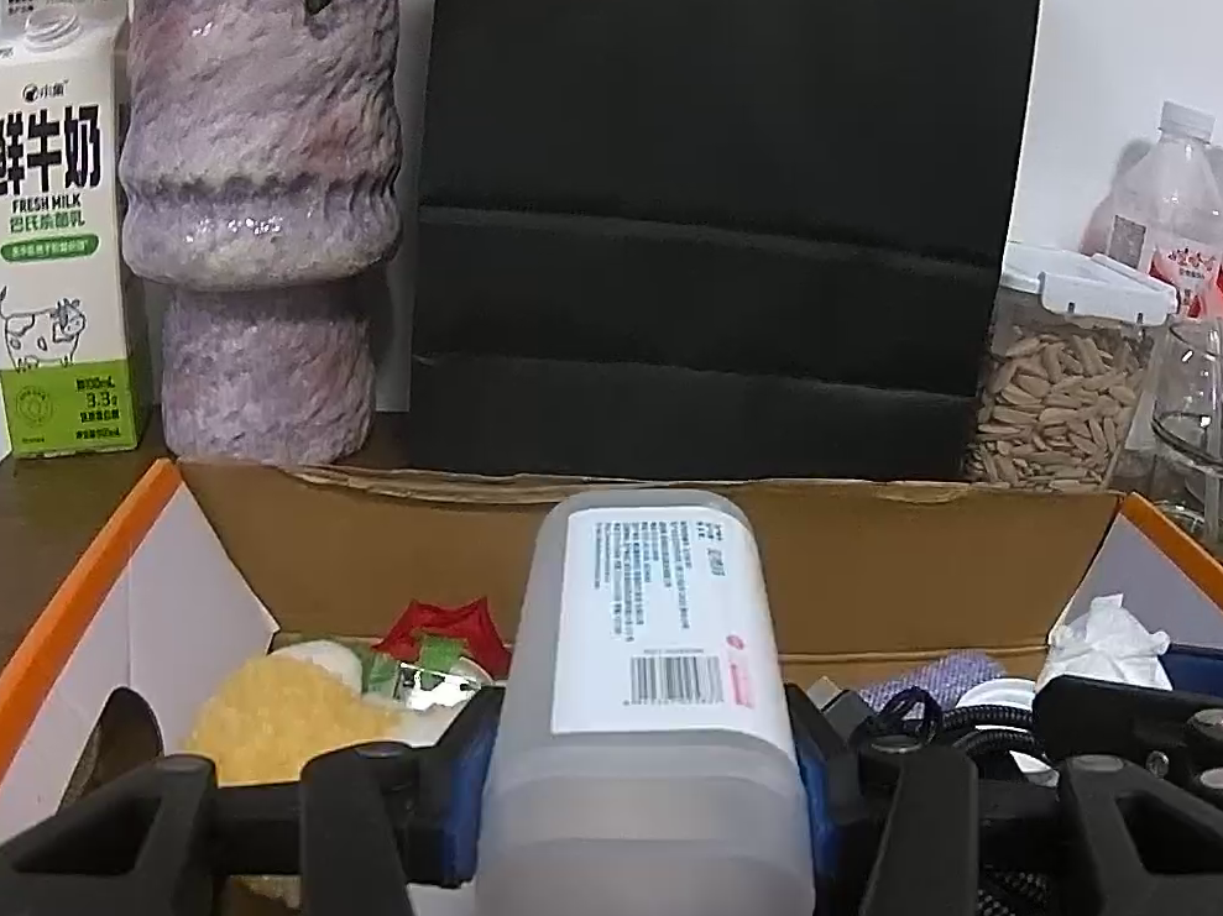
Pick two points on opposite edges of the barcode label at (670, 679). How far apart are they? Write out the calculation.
Actual size ≈ 1.2 cm
Endpoints: (630, 680), (721, 678)
Apparent size = √((721 - 630)² + (680 - 678)²) = 91 px
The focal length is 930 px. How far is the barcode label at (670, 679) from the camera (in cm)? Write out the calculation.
Depth = focal length × actual size / apparent size = 930 × 1.2 / 91 = 12.3 cm
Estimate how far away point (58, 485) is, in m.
0.384
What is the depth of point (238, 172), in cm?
33.3
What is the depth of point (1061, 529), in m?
0.309
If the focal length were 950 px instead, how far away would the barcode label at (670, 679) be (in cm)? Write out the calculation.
Depth = focal length × actual size / apparent size = 950 × 1.2 / 91 = 12.5 cm
